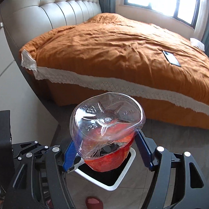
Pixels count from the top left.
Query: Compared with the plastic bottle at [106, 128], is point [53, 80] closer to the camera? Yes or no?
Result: no
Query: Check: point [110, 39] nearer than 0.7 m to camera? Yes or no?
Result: yes
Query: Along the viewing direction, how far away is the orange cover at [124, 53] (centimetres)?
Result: about 38.5 cm
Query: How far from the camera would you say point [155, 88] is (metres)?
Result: about 0.381 m
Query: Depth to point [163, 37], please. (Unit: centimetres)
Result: about 67.4 cm
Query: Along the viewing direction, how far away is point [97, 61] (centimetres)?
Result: about 38.1 cm
